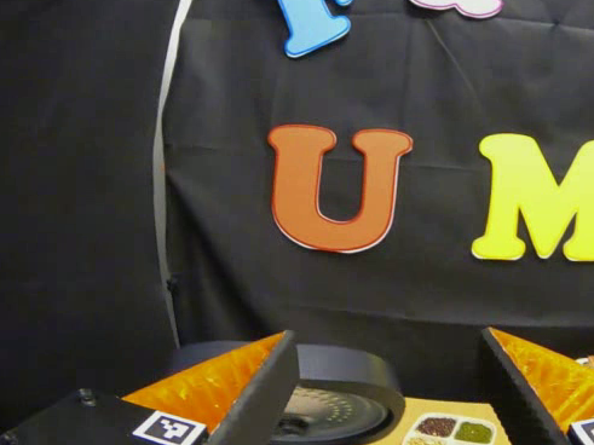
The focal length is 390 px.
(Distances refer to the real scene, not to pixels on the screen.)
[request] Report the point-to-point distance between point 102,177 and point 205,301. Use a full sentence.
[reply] The direct distance between point 102,177 and point 205,301 works out to 17 in.
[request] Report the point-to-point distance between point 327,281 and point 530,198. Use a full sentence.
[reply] The direct distance between point 327,281 and point 530,198 works out to 19 in.
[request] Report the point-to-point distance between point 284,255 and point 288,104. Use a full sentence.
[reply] The direct distance between point 284,255 and point 288,104 works out to 15 in.
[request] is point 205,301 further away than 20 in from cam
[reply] Yes.
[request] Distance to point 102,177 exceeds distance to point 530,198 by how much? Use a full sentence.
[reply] Taking point 530,198 as the reference, point 102,177 is farther away by 5 in.
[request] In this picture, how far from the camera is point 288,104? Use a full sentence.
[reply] Measured from the camera, point 288,104 is 33 in away.
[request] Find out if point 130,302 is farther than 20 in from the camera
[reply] Yes.
